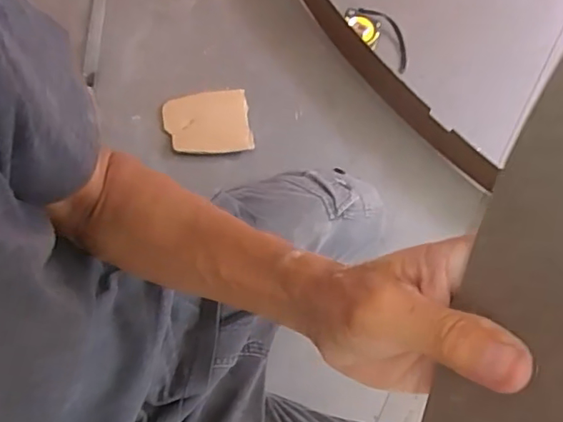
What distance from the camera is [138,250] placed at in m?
0.387

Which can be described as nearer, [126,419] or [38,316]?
[38,316]

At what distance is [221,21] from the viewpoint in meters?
0.966

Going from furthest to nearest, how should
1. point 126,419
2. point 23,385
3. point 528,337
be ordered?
point 126,419 → point 23,385 → point 528,337

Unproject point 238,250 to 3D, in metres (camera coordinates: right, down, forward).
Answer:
(-0.025, 0.024, 0.320)

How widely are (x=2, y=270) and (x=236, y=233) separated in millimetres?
125

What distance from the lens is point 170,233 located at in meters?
0.352

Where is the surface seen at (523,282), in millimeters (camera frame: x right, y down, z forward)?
(88, 26, 193)

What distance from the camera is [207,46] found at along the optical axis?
3.120ft

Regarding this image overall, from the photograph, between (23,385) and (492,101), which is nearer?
(23,385)

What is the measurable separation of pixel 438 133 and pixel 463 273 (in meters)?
0.693

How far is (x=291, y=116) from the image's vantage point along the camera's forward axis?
3.079 feet

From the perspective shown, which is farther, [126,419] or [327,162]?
[327,162]

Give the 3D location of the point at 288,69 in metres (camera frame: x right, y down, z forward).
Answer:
(0.013, -0.235, 0.946)

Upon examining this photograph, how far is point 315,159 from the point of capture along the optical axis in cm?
90.3

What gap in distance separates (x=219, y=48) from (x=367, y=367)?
797 millimetres

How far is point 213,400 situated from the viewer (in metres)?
0.530

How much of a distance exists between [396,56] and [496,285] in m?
0.838

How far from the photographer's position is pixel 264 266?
0.297 m

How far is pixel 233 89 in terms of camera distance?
93.0 centimetres

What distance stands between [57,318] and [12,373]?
0.039m

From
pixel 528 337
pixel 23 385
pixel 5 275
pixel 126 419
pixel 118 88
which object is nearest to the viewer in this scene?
pixel 528 337

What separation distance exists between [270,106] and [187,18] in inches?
8.09
